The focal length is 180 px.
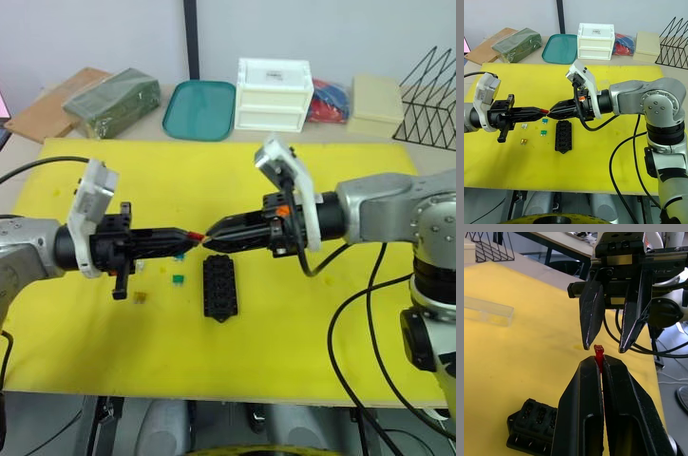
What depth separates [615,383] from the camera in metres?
0.070

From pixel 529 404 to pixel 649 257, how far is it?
0.585 ft

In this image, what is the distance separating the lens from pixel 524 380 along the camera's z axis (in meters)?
0.251

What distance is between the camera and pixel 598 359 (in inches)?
3.60

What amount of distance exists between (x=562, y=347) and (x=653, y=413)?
278 millimetres

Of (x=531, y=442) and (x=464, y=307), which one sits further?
(x=464, y=307)

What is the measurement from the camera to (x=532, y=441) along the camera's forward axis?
17.7 cm

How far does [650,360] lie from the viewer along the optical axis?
385 mm

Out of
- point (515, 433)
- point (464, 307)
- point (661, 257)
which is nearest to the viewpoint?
point (661, 257)

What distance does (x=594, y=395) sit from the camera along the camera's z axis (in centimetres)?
6.4

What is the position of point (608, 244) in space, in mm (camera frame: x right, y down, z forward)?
(24, -75, 137)

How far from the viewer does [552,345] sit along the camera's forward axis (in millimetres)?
333

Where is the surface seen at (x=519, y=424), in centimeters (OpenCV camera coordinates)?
(-5.6, 7.8, 18.1)

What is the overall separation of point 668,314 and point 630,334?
0.238m

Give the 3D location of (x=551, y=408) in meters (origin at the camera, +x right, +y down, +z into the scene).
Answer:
(-0.027, 0.070, 0.200)

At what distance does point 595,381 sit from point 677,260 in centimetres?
11.5

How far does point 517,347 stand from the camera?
0.301 metres

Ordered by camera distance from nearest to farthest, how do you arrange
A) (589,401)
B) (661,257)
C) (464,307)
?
(589,401), (661,257), (464,307)

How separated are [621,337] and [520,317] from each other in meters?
0.297

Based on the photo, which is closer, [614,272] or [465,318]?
[614,272]

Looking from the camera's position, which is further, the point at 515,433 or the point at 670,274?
the point at 515,433

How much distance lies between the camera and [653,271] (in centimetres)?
13.6

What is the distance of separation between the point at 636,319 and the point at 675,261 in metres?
0.060
